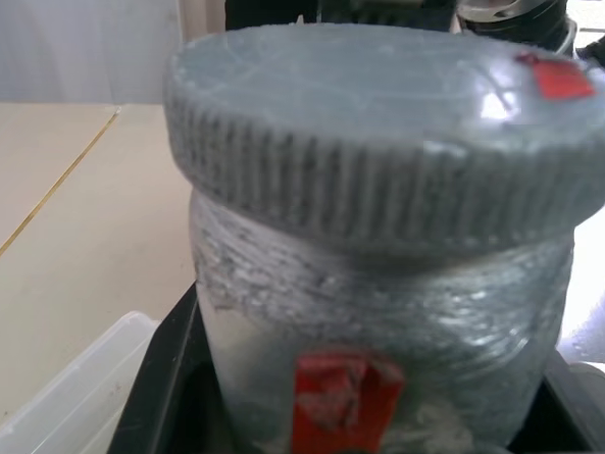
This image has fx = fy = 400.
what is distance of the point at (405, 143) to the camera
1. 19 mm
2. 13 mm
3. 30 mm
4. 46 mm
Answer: 4.
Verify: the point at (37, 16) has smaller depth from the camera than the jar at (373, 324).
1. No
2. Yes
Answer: 1.
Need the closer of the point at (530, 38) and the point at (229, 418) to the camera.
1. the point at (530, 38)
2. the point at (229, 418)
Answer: 2.
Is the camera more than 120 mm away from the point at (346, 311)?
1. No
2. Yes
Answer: 1.
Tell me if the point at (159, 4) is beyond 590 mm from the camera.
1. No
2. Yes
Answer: 2.
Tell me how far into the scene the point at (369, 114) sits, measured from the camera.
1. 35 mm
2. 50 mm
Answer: 2.
